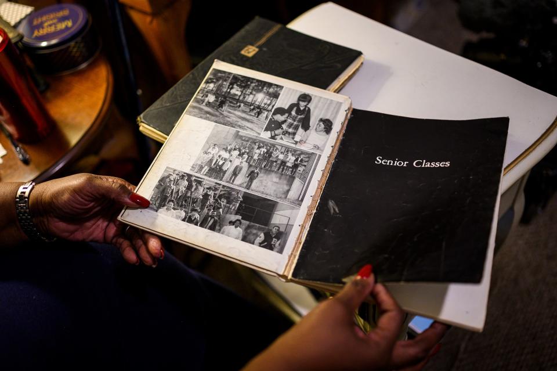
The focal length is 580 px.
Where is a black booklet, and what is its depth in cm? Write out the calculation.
Position in the image: (332, 191)
Edges: (161, 151), (494, 229)
Size in the image = sqrt((494 - 161)**2 + (229 - 151)**2) = 342 px
Real size ~ 39.3 cm
Depth = focal length * real size / size in the image = 580 * 39.3 / 342 = 66.6 cm
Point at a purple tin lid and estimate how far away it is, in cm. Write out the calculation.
Position in the image: (53, 25)
Edges: (23, 35), (87, 14)
Size in the image = sqrt((87 - 23)**2 + (35 - 14)**2) = 67 px
Real size ~ 10.9 cm
Depth = focal length * real size / size in the image = 580 * 10.9 / 67 = 94.4 cm
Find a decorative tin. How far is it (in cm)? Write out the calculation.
Position in the image: (59, 38)
Edges: (17, 28), (98, 44)
Size in the image = sqrt((98 - 17)**2 + (44 - 28)**2) = 83 px
Real size ~ 13.3 cm
Depth = focal length * real size / size in the image = 580 * 13.3 / 83 = 92.9 cm
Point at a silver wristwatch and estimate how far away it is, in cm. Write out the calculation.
Position in the image: (27, 215)
Edges: (20, 187), (36, 240)
Size in the image = sqrt((36 - 20)**2 + (240 - 187)**2) = 55 px
Real size ~ 7.0 cm
Depth = focal length * real size / size in the image = 580 * 7.0 / 55 = 73.8 cm
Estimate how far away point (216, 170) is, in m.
0.690
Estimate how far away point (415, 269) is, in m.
0.580
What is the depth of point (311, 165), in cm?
68.8
